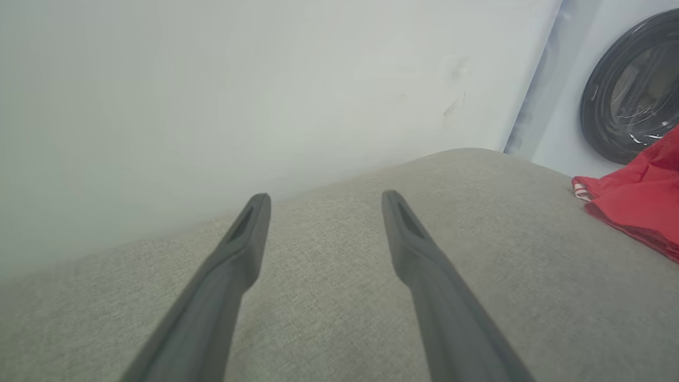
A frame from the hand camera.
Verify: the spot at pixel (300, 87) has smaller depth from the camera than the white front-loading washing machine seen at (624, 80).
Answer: Yes.
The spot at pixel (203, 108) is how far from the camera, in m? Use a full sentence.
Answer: The range from the camera to the spot at pixel (203, 108) is 0.357 m.
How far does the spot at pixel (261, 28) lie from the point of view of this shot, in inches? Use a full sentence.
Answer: The depth of the spot at pixel (261, 28) is 14.0 in.
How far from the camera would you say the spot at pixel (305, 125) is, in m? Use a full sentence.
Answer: Along the camera's viewing axis, the spot at pixel (305, 125) is 0.466 m out.
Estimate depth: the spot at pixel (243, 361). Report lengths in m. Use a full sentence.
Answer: In this image, the depth of the spot at pixel (243, 361) is roughly 0.150 m.
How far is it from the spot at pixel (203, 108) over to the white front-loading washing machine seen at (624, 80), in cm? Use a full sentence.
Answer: Taking depth into account, the spot at pixel (203, 108) and the white front-loading washing machine seen at (624, 80) are 100.7 cm apart.
